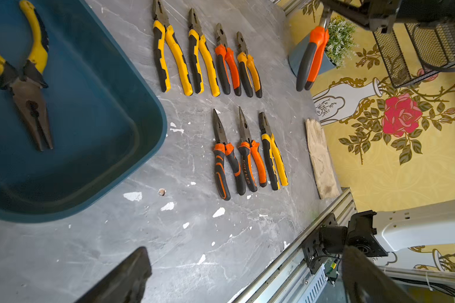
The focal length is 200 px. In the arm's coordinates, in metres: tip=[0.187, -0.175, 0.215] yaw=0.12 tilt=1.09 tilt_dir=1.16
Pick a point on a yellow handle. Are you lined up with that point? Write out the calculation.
Yellow handle: at (170, 35)
Where the gripper would land if it went straight down: (123, 245)
Offset right in the image ≈ 0.003 m
Offset up in the image ≈ 0.312 m
Image right, in the arm's axes = (cos(yaw), sin(yaw)) = (cos(0.12), sin(0.12)) = (0.993, 0.120)
Image up, in the arm's axes = (-sin(yaw), cos(yaw)) = (-0.120, 0.993)
Move = offset right × image right + offset up × image up = 0.003 × (0.993, 0.120) + 0.312 × (-0.120, 0.993) = (-0.034, 0.310) m
Target = tip + move = (0.187, -0.175) + (-0.034, 0.310) = (0.153, 0.135) m
Distance to move = √((-0.034)² + 0.310²) = 0.312 m
Lined up (within 0.02 m)? 0.312 ≥ 0.02, so no
